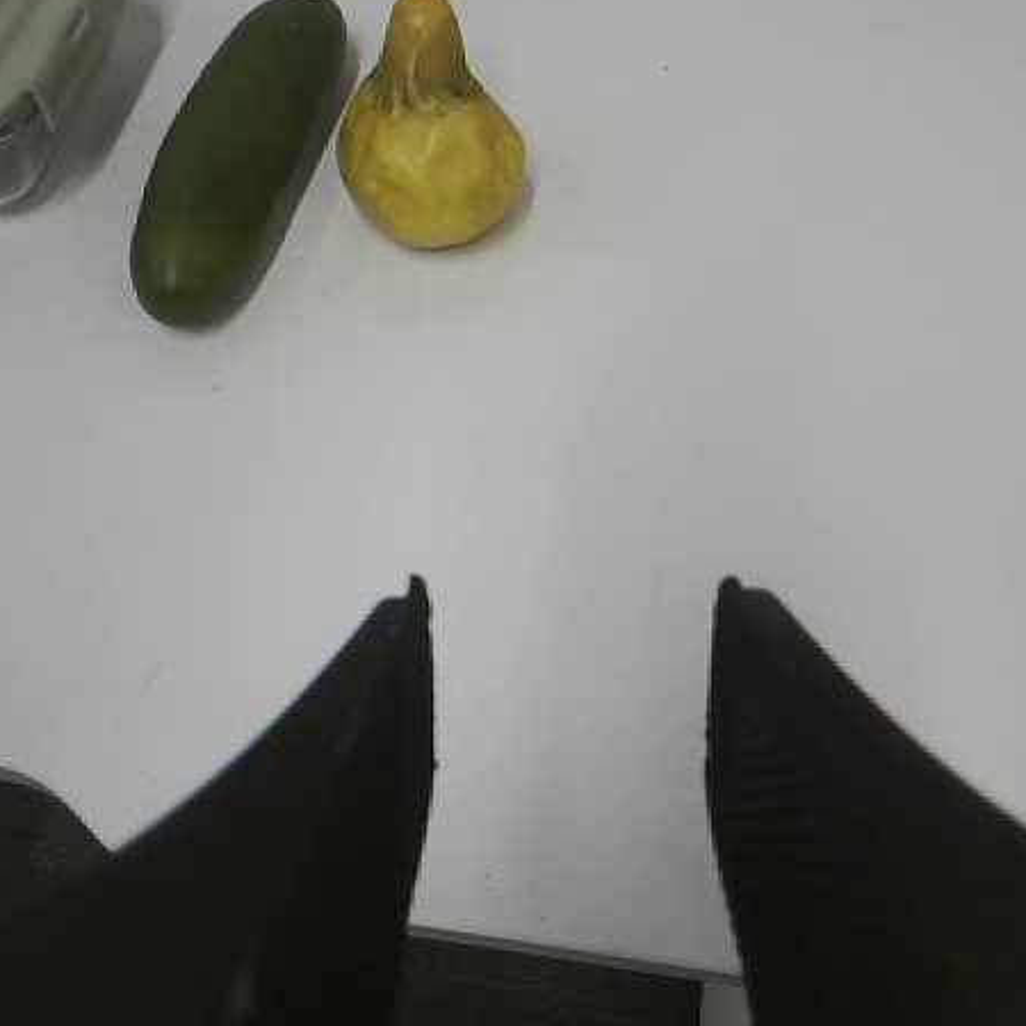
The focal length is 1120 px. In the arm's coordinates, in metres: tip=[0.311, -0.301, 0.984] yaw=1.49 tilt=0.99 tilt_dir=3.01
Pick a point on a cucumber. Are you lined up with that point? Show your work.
Cucumber: at (249, 131)
Going straight down, the gripper lands at: (500, 954)
Error right in the picture ≈ -0.099 m
Error up in the picture ≈ 0.281 m
Picture right, in the arm's axes = (cos(yaw), sin(yaw)) = (cos(1.49), sin(1.49)) = (0.081, 0.997)
Picture up, in the arm's axes = (-sin(yaw), cos(yaw)) = (-0.997, 0.081)
Move = error right × picture right + error up × picture up = -0.099 × (0.081, 0.997) + 0.281 × (-0.997, 0.081) = (-0.288, -0.076) m
New position = tip + move = (0.311, -0.301) + (-0.288, -0.076) = (0.023, -0.377) m
Length of the move = √((-0.288)² + (-0.076)²) = 0.298 m
Lined up (within 0.02 m)? 0.298 ≥ 0.02, so no
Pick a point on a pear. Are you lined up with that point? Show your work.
Pear: at (432, 158)
Going straight down, the gripper lands at: (500, 954)
Error right in the picture ≈ -0.031 m
Error up in the picture ≈ 0.253 m
Picture right, in the arm's axes = (cos(yaw), sin(yaw)) = (cos(1.49), sin(1.49)) = (0.081, 0.997)
Picture up, in the arm's axes = (-sin(yaw), cos(yaw)) = (-0.997, 0.081)
Move = error right × picture right + error up × picture up = -0.031 × (0.081, 0.997) + 0.253 × (-0.997, 0.081) = (-0.255, -0.010) m
New position = tip + move = (0.311, -0.301) + (-0.255, -0.010) = (0.056, -0.311) m
Length of the move = √((-0.255)² + (-0.010)²) = 0.255 m
Lined up (within 0.02 m)? 0.255 ≥ 0.02, so no
